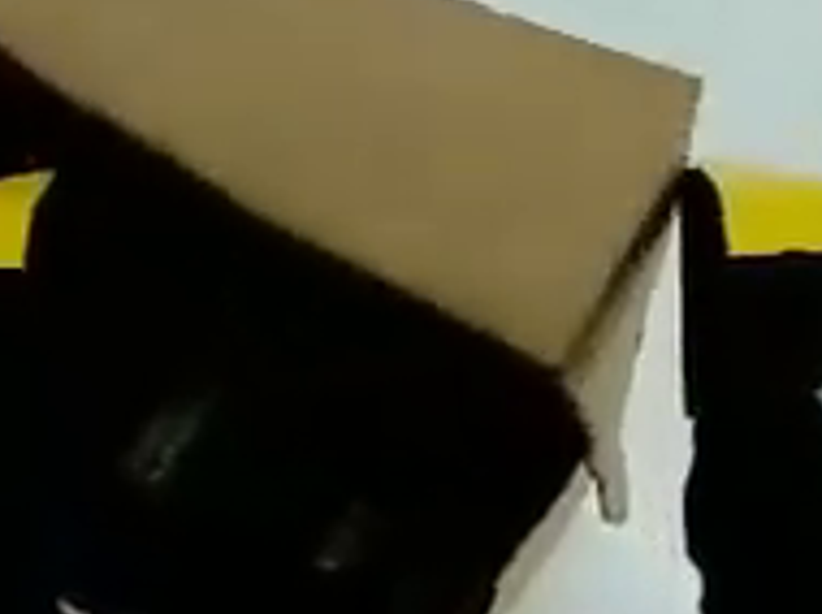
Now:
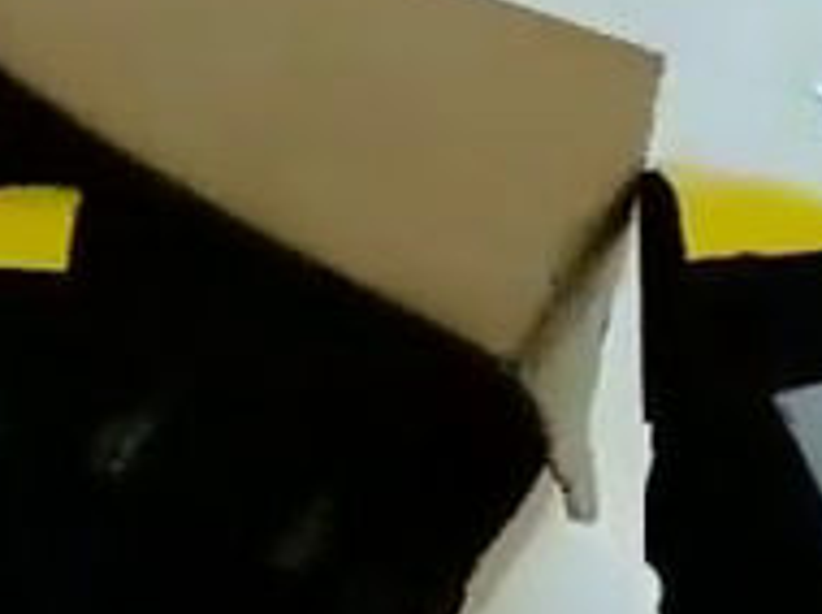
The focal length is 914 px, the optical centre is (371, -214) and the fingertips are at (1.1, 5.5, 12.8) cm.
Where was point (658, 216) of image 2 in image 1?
[700, 215]
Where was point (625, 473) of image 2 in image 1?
[658, 474]
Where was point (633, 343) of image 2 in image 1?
[673, 343]
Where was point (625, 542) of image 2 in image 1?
[657, 541]
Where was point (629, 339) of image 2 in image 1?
[668, 341]
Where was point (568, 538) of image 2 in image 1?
[601, 538]
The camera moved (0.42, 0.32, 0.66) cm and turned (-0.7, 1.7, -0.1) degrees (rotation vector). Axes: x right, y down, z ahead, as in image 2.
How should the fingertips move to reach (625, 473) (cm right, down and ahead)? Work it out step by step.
Match in image 1: (658, 474)
Lens distortion: too large to triangulate
Estimated depth ≈ 23.3 cm
Right of the camera ≈ 8.5 cm
Down from the camera ≈ 23.0 cm
From the fingertips = (right, down, depth) - fingertips = (8.5, 23.0, 23.3) - (1.1, 5.5, 12.8) = (7.4, 17.5, 10.5) cm
Between the fingers? no
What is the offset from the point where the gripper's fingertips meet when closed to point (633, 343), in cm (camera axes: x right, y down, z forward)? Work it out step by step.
Match in image 1: (673, 343)
Lens distortion: too large to triangulate
Estimated depth ≈ 27.8 cm
Right of the camera ≈ 9.5 cm
Down from the camera ≈ 20.3 cm
From the fingertips = (right, down, depth) - fingertips = (9.5, 20.3, 27.8) - (1.1, 5.5, 12.8) = (8.4, 14.8, 15.0) cm
Between the fingers? no
